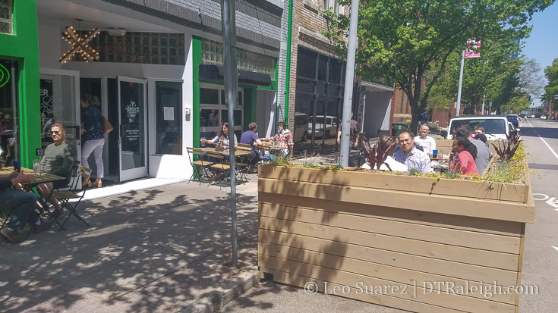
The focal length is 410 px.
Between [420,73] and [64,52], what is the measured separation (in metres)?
9.78

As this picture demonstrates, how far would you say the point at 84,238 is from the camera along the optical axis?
213 inches

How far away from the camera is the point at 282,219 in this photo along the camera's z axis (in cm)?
439

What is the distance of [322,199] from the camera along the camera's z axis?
163 inches

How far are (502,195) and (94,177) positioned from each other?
25.7 feet

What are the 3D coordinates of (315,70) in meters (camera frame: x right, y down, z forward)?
(1.30, -3.06, 14.80)

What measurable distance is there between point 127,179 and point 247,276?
5.53 m

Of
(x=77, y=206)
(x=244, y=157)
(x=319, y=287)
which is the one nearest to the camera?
(x=319, y=287)

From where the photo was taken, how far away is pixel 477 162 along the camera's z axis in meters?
7.25

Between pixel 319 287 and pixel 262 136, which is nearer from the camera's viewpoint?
pixel 319 287

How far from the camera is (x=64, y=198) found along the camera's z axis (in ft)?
18.4

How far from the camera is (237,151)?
31.6 ft

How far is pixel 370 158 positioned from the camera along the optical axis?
4309mm

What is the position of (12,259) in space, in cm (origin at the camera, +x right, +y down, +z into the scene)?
(-296, 115, 461)

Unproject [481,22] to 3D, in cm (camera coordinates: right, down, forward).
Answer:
(576, -382, 1179)

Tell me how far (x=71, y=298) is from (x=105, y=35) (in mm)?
6784

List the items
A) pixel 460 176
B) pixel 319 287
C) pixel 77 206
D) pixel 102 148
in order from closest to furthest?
pixel 460 176 < pixel 319 287 < pixel 77 206 < pixel 102 148

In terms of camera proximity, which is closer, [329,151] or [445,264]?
[445,264]

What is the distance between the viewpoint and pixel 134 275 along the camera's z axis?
4387 millimetres

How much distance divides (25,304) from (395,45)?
36.6 feet

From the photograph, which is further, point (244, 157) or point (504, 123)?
point (504, 123)

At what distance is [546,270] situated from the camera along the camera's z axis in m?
5.15

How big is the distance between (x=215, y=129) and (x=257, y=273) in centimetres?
674
